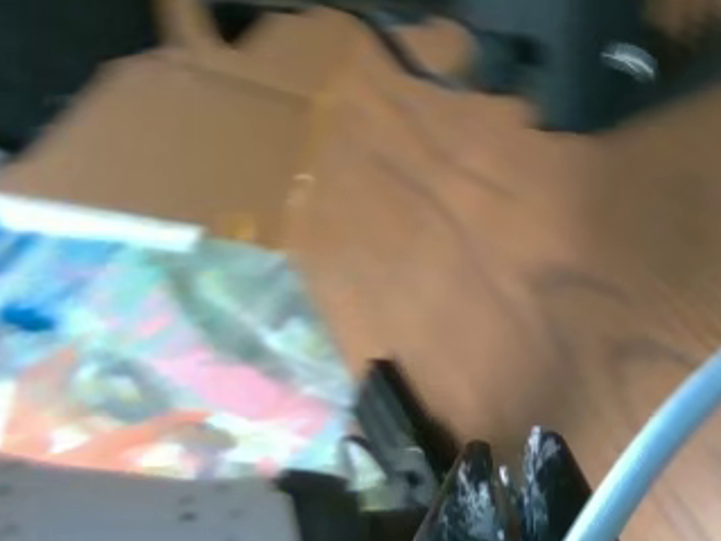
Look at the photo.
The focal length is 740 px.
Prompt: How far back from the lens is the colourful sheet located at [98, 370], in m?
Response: 1.047 m

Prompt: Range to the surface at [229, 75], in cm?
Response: 89.7 cm

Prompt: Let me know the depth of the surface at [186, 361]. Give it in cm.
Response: 108.3 cm

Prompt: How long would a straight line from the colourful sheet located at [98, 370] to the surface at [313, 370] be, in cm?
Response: 29.4 cm

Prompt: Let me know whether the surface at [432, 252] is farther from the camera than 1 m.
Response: no

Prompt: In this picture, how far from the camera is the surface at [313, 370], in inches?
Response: 45.8 in

